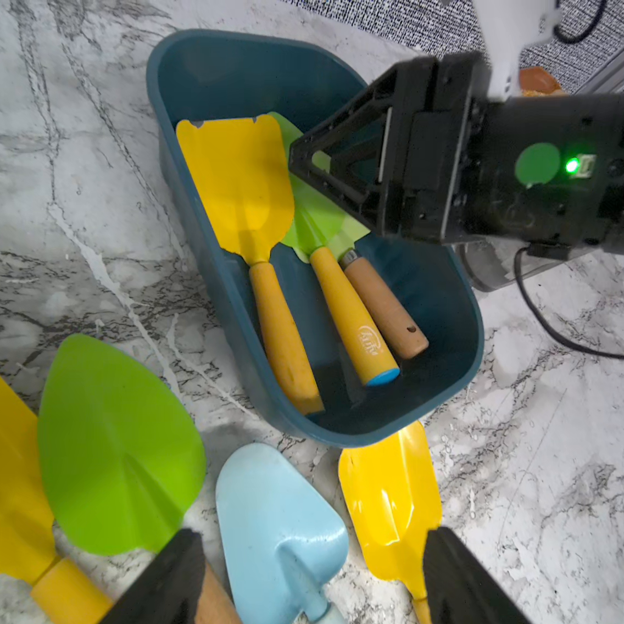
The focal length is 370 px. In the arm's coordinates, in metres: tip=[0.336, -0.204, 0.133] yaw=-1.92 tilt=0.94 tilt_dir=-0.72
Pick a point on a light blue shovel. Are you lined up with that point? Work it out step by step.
Light blue shovel: pixel (283, 531)
Spot straight below the gripper: (212, 519)
Gap right in the image ≈ 0.042 m
Gap up in the image ≈ -0.007 m
Image right, in the arm's axes = (cos(yaw), sin(yaw)) = (cos(-1.92), sin(-1.92)) = (-0.342, -0.940)
Image up, in the arm's axes = (-sin(yaw), cos(yaw)) = (0.940, -0.342)
Move = gap right × image right + gap up × image up = 0.042 × (-0.342, -0.940) + (-0.007) × (0.940, -0.342) = (-0.021, -0.037) m
New position = tip + move = (0.336, -0.204) + (-0.021, -0.037) = (0.315, -0.241) m
Distance to move = √((-0.021)² + (-0.037)²) = 0.043 m
Lined up (within 0.02 m)? 0.043 ≥ 0.02, so no
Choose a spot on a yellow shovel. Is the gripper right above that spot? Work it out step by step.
Yellow shovel: pixel (390, 486)
Spot straight below the gripper: (212, 519)
Gap right in the image ≈ 0.111 m
Gap up in the image ≈ 0.016 m
Image right, in the arm's axes = (cos(yaw), sin(yaw)) = (cos(-1.92), sin(-1.92)) = (-0.342, -0.940)
Image up, in the arm's axes = (-sin(yaw), cos(yaw)) = (0.940, -0.342)
Move = gap right × image right + gap up × image up = 0.111 × (-0.342, -0.940) + 0.016 × (0.940, -0.342) = (-0.023, -0.110) m
New position = tip + move = (0.336, -0.204) + (-0.023, -0.110) = (0.313, -0.314) m
Distance to move = √((-0.023)² + (-0.110)²) = 0.112 m
Lined up (within 0.02 m)? 0.112 ≥ 0.02, so no
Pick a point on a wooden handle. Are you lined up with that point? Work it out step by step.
Wooden handle: pixel (401, 330)
Spot straight below the gripper: (212, 519)
Gap right in the image ≈ 0.113 m
Gap up in the image ≈ 0.109 m
Image right, in the arm's axes = (cos(yaw), sin(yaw)) = (cos(-1.92), sin(-1.92)) = (-0.342, -0.940)
Image up, in the arm's axes = (-sin(yaw), cos(yaw)) = (0.940, -0.342)
Move = gap right × image right + gap up × image up = 0.113 × (-0.342, -0.940) + 0.109 × (0.940, -0.342) = (0.064, -0.143) m
New position = tip + move = (0.336, -0.204) + (0.064, -0.143) = (0.400, -0.347) m
Distance to move = √(0.064² + (-0.143)²) = 0.157 m
Lined up (within 0.02 m)? 0.157 ≥ 0.02, so no
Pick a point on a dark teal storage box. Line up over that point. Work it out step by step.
Dark teal storage box: pixel (214, 74)
Spot straight below the gripper: (212, 519)
Gap right in the image ≈ -0.031 m
Gap up in the image ≈ 0.240 m
Image right, in the arm's axes = (cos(yaw), sin(yaw)) = (cos(-1.92), sin(-1.92)) = (-0.342, -0.940)
Image up, in the arm's axes = (-sin(yaw), cos(yaw)) = (0.940, -0.342)
Move = gap right × image right + gap up × image up = -0.031 × (-0.342, -0.940) + 0.240 × (0.940, -0.342) = (0.236, -0.053) m
New position = tip + move = (0.336, -0.204) + (0.236, -0.053) = (0.572, -0.257) m
Distance to move = √(0.236² + (-0.053)²) = 0.242 m
Already lined up (within 0.02 m)? 0.242 ≥ 0.02, so no
